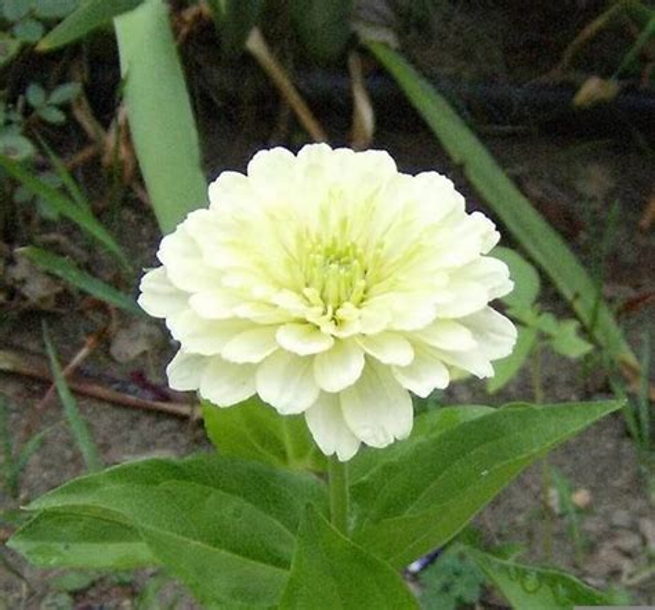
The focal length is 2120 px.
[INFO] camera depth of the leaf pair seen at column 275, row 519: 0.478 m.
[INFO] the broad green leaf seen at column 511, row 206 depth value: 0.641 m.
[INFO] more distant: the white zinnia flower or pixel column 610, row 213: Pixel column 610, row 213.
